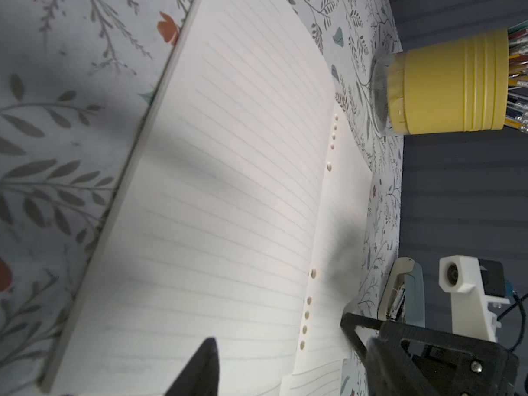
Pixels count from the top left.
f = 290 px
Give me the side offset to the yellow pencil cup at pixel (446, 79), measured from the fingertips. right by 18.8 cm
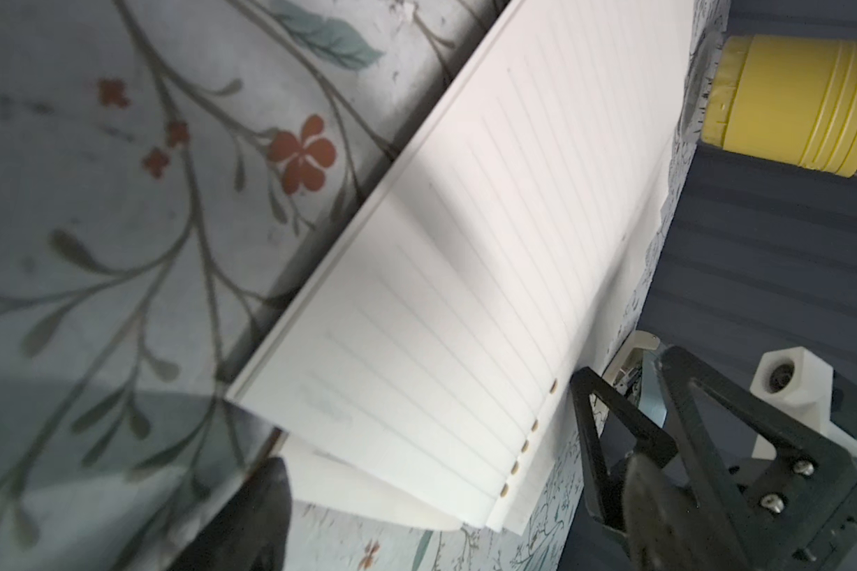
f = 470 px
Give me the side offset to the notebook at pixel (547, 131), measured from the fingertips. right by 3.1 cm
